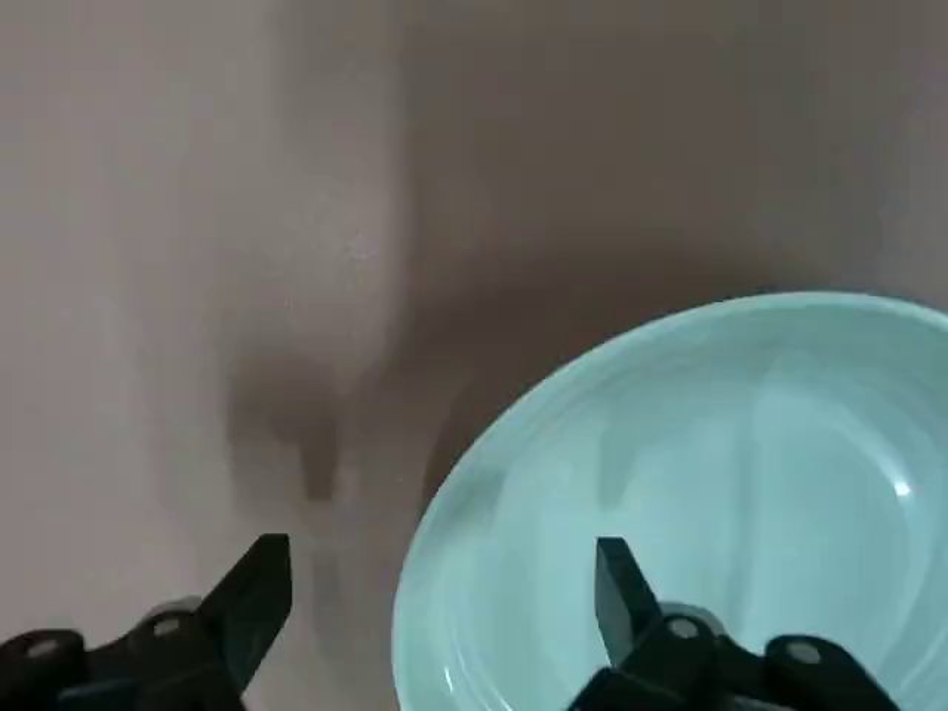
the blue IKEA plate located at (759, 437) from gripper fingertips: 3.8 inches
